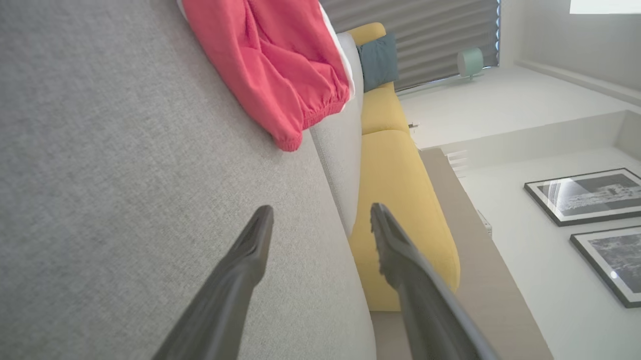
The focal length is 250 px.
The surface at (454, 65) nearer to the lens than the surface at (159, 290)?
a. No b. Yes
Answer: a. No
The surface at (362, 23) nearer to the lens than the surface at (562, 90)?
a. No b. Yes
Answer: a. No
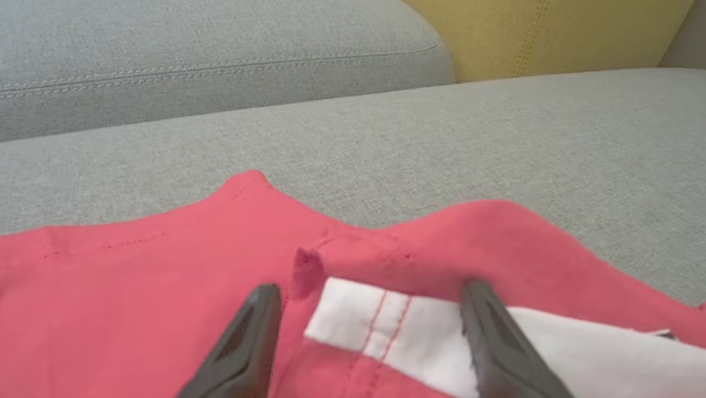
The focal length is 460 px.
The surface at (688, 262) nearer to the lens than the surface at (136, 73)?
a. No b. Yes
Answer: b. Yes
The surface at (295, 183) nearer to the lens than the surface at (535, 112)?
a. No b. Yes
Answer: b. Yes
